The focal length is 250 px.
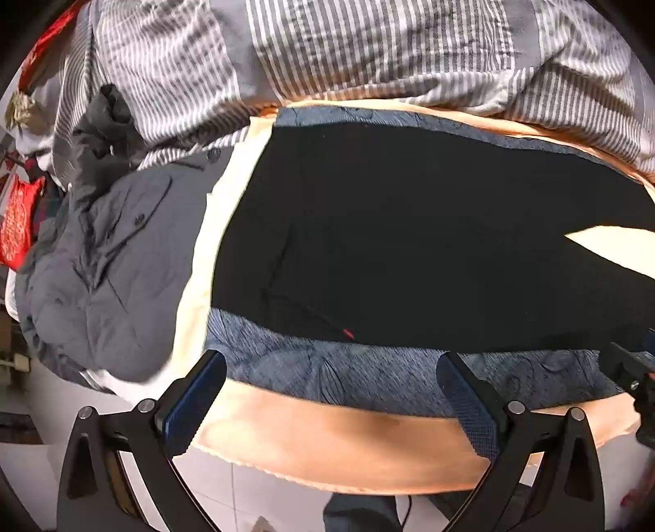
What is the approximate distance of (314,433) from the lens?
0.19 meters

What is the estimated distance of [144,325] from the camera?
0.831 feet

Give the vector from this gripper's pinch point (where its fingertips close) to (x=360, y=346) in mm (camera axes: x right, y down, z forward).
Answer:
(26, 19, 62)

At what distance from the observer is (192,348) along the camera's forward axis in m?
0.23

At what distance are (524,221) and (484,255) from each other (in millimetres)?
82

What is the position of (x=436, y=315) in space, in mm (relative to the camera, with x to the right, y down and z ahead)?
(88, 31, 193)

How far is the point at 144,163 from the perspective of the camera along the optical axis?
15.60 inches

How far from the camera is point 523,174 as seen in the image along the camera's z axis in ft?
0.79

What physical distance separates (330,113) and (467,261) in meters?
0.26

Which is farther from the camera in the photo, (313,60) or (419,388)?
(313,60)

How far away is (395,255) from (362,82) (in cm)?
27.3

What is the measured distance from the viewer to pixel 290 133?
0.29 m

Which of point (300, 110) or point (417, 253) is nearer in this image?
point (417, 253)

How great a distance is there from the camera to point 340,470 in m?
0.19

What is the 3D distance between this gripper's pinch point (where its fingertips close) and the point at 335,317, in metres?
0.07

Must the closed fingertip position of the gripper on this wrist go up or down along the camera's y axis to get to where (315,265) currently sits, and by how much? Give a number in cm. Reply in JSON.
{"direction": "up", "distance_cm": 4.6}

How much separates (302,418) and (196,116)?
46.6cm

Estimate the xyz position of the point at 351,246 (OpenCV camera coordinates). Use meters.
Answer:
(0.020, -0.028, 0.223)

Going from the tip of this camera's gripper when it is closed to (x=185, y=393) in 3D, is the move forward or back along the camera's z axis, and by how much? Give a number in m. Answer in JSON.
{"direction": "back", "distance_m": 0.058}

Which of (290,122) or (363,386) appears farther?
(290,122)

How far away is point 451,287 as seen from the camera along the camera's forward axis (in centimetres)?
20.0

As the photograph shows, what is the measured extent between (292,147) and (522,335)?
0.32m

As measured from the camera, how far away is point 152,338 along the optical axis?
24.6cm

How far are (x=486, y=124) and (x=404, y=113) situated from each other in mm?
134

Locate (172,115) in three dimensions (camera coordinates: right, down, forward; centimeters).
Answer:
(-28.1, -29.2, 32.0)
